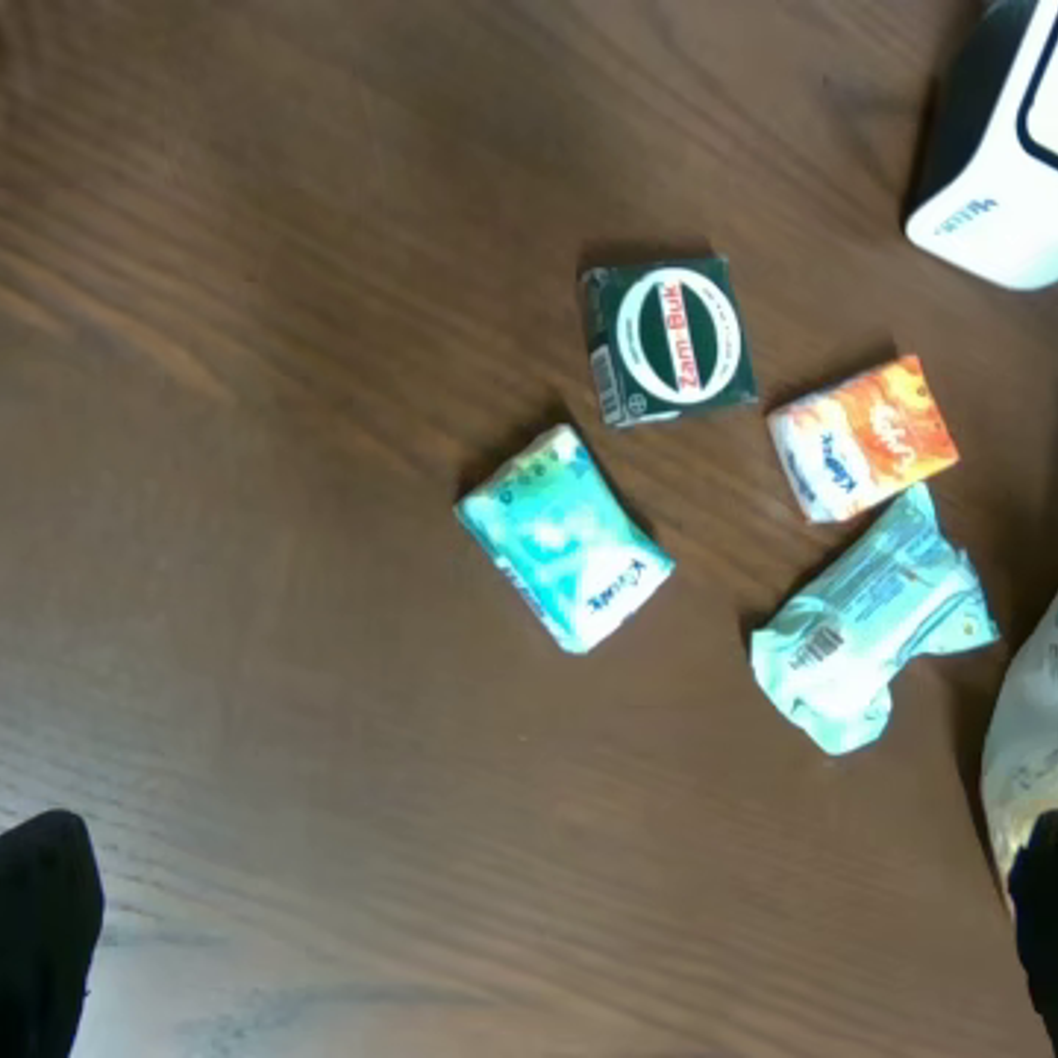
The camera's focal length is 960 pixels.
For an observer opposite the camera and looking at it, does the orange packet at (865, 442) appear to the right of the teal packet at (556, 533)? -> no
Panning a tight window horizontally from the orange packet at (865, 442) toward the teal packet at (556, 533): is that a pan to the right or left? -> left
